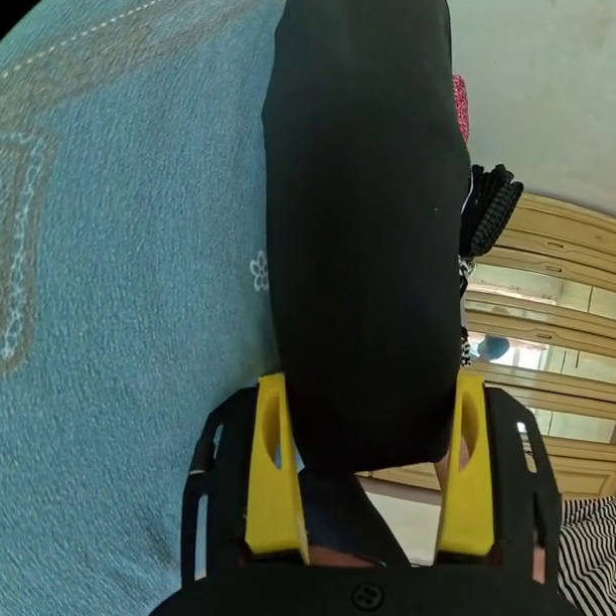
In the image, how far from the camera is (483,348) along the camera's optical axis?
164.5cm

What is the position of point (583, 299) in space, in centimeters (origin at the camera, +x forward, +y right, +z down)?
(133.1, 181.1, -19.5)

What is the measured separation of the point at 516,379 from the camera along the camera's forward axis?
1490mm

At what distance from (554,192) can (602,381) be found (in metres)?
1.363

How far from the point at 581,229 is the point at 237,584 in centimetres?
235.3

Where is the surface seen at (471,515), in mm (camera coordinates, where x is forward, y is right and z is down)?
(49, 40, 51)

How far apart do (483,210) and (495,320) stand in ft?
2.746

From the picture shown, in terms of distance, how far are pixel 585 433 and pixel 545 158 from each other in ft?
6.134

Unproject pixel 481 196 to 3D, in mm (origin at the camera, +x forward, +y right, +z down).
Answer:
(1150, 775, -576)

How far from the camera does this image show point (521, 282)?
5.109ft

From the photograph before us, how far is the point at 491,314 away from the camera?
5.322ft

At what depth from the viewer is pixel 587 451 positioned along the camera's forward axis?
114.0 cm

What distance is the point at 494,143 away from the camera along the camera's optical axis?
1184 mm

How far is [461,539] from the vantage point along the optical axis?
4.4 cm

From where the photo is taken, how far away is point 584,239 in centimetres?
133.0

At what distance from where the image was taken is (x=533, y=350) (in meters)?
1.478
